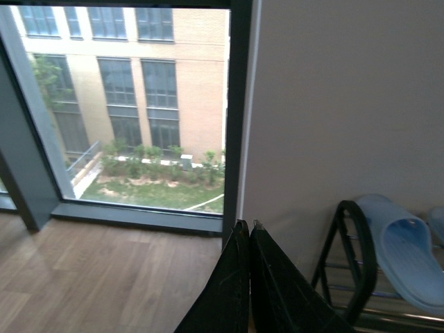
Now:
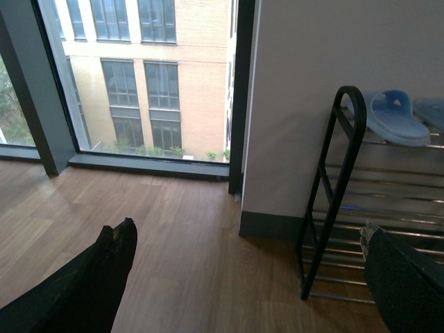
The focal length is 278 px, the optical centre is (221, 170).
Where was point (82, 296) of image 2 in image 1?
on the gripper
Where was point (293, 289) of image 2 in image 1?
hidden
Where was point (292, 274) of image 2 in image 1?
hidden
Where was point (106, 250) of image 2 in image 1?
on the gripper
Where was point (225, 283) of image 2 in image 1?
hidden
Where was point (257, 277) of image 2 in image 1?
hidden
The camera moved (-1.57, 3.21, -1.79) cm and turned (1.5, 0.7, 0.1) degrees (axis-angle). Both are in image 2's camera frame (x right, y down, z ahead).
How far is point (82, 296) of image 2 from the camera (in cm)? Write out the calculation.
Same point in image 1: it moves with the camera, so can't triangulate
Depth ≈ 6.8 cm
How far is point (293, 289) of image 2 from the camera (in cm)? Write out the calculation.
Same point in image 1: hidden, so can't triangulate
Depth ≈ 71.0 cm
